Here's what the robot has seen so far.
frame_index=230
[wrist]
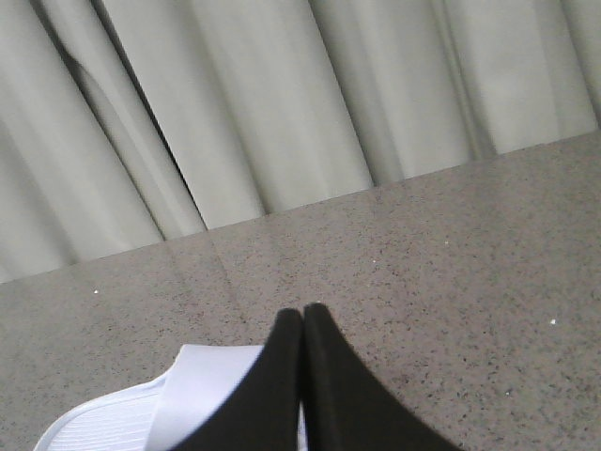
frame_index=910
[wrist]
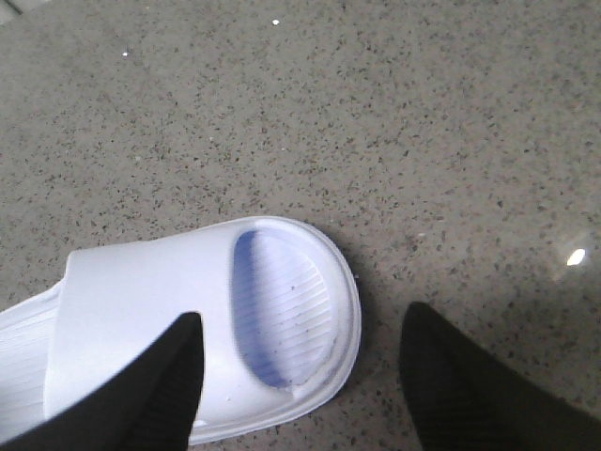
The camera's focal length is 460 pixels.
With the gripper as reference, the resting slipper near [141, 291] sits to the left.
